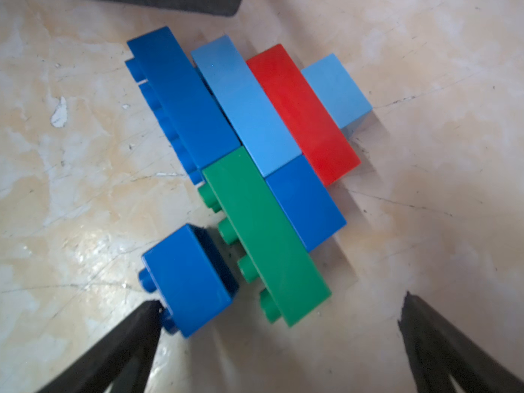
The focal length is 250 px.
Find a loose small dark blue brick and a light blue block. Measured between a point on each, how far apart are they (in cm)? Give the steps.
Loose small dark blue brick: at (189, 277), depth ≈ 9.3 cm
Light blue block: at (258, 130), depth ≈ 10.8 cm
Offset in the image plane ≈ 5.9 cm
Depth offset = 10.8 − 9.3 = 1.5 cm
Distance = √(offset in the image plane² + depth offset²) = √(5.9² + 1.5²) = 6.1 cm
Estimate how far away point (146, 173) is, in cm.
13.1
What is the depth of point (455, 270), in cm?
12.9
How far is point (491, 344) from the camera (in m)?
0.122
